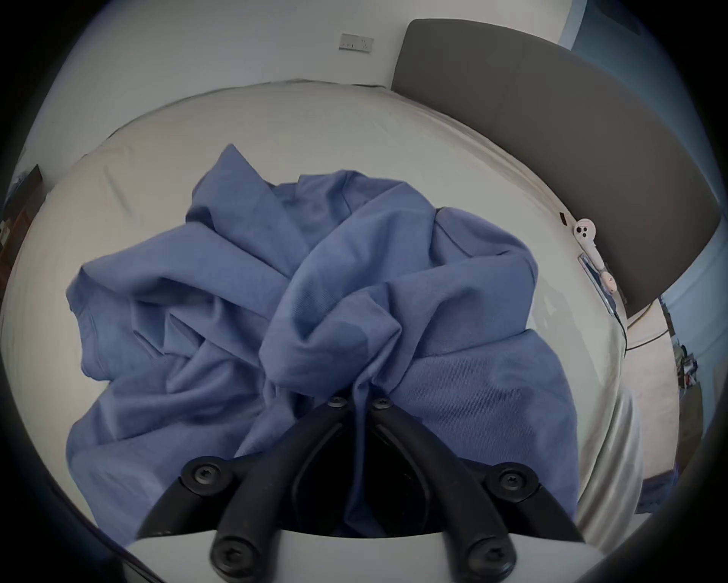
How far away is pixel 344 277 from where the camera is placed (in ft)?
0.390

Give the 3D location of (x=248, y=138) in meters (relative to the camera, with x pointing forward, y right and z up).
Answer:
(0.250, -0.181, 0.242)

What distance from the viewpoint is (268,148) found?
0.236 m

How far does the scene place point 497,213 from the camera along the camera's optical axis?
0.868 feet

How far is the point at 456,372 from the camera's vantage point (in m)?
0.107

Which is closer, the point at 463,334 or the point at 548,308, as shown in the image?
the point at 463,334

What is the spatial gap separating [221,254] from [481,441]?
7.47 inches

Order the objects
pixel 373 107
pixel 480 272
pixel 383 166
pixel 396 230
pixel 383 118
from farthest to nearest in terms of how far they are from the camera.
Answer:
1. pixel 373 107
2. pixel 383 118
3. pixel 383 166
4. pixel 396 230
5. pixel 480 272

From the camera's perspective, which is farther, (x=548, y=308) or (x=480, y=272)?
(x=548, y=308)

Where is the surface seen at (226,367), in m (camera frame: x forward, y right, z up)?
(0.099, -0.076, -0.041)

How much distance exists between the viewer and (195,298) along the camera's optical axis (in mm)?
113

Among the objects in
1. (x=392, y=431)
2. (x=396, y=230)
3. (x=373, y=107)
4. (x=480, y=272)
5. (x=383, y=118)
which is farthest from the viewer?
(x=373, y=107)

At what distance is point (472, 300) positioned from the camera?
0.388 ft

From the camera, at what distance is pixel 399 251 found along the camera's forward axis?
144 mm

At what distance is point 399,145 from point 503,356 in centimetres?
35.7

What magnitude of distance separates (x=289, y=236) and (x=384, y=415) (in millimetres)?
123

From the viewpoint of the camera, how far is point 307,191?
0.175 m

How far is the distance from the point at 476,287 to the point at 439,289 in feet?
0.081

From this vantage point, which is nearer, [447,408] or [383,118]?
[447,408]

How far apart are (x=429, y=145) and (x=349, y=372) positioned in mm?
439

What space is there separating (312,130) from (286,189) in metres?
0.206

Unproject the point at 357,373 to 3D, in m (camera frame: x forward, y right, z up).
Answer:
(0.102, -0.003, -0.040)

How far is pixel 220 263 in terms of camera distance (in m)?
0.113
